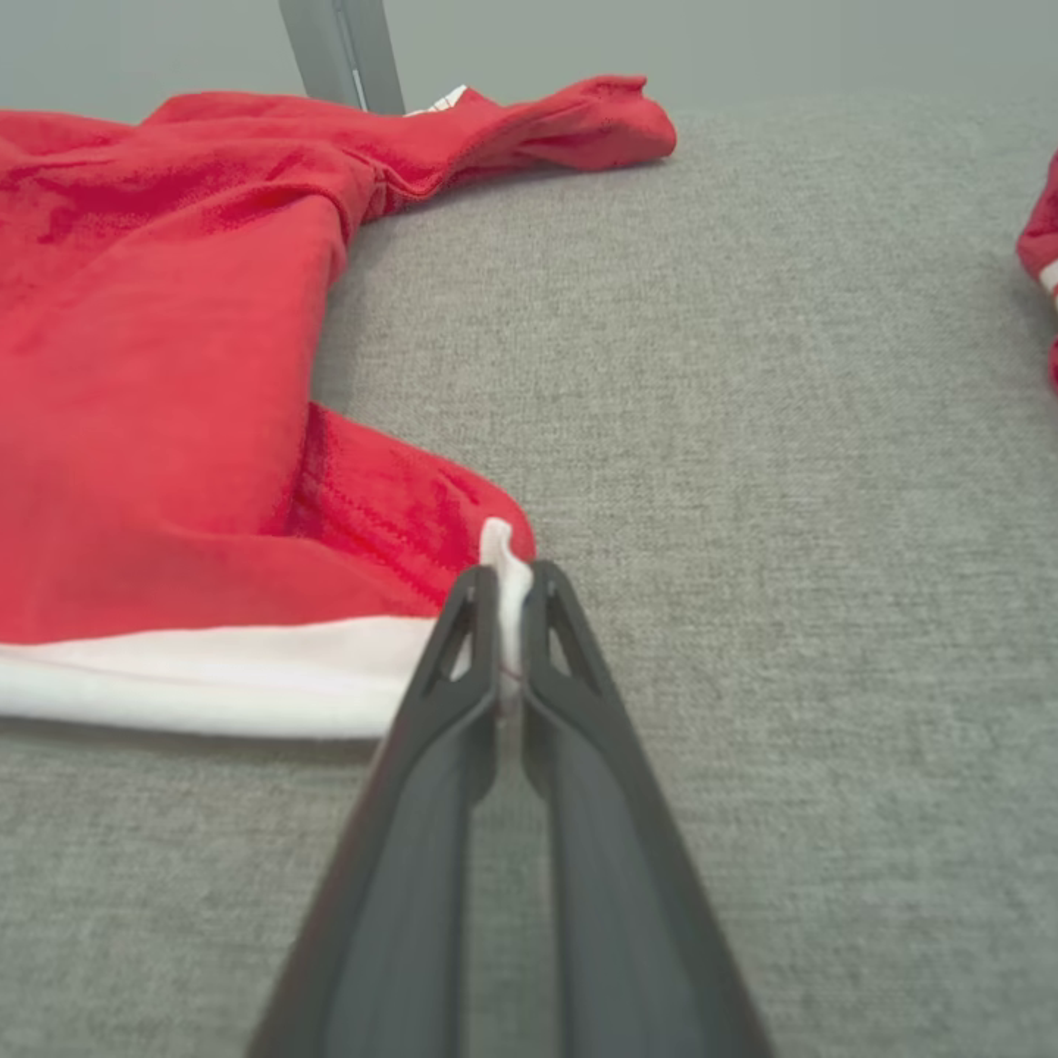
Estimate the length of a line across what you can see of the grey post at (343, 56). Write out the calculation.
Physical size ≈ 7.2 cm
Opposite edges: (298, 67), (391, 46)
Apparent size = √((391 - 298)² + (67 - 46)²) = 95 px
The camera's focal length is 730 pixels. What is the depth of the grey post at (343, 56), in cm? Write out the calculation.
Depth = focal length × physical size / apparent size = 730 × 7.2 / 95 = 55.3 cm
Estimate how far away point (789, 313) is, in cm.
16.4
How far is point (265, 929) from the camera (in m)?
0.096
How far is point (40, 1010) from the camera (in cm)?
9.4
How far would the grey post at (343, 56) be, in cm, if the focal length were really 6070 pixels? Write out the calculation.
Depth = focal length × physical size / apparent size = 6070 × 7.2 / 95 = 460.0 cm
